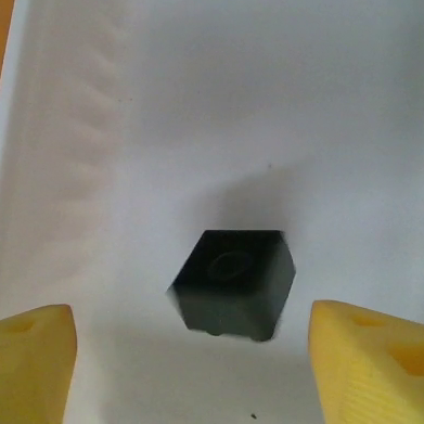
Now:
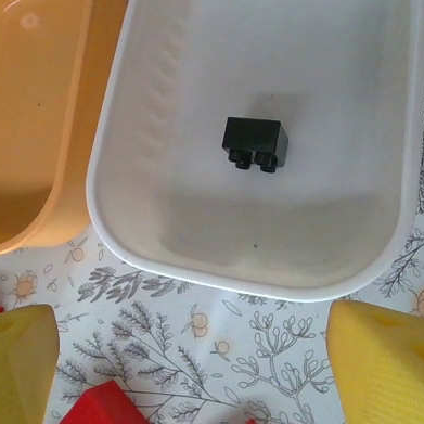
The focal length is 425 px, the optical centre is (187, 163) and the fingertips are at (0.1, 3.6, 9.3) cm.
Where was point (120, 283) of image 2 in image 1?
out of view
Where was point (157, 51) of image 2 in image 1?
[72, 90]
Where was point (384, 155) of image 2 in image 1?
out of view
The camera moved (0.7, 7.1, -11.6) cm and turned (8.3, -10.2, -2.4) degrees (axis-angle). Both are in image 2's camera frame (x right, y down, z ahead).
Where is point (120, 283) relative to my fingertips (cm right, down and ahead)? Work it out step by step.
Same point in image 1: out of view, so can't triangulate
Depth by eye ≈ 28.1 cm
Right of the camera = (x - centre x) · depth / focal length = (120 - 187) · 28.1 / 425 = -4.4 cm
Down from the camera = (y - centre y) · depth / focal length = (283 - 163) · 28.1 / 425 = 7.9 cm
From the fingertips = (right, down, depth) - fingertips = (-4.4, 7.9, 28.1) - (0.1, 3.6, 9.3) = (-4.5, 4.3, 18.8) cm
Between the fingers? no
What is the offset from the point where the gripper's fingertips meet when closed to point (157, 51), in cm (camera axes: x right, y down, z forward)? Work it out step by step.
Same point in image 1: (72, 90)
Lens distortion: small
Without the rotation = (72, 90) rotated by (-8.3, 10.2, 2.4) degrees = (153, 151)
Parallax in y = 151 - 51 = 100 px
Pixels from centre = 151 - 163 = -12 px
Depth = (focal length · move down - pixels from centre · move ahead) / parallax = (425 · 7.1 - (-12) · (-11.6)) / 100 = (3017.5 - 139.2) / 100 = 2878.3 / 100 = 28.8 cm
Right of the camera = (x - centre x) · depth / focal length = (157 - 187) · 28.8 / 425 = -2.0 cm
Down from the camera = (y - centre y) · depth / focal length = (51 - 163) · 28.8 / 425 = -7.6 cm
From the fingertips = (right, down, depth) - fingertips = (-2.0, -7.6, 28.8) - (0.1, 3.6, 9.3) = (-2.1, -11.2, 19.5) cm
Between the fingers? no
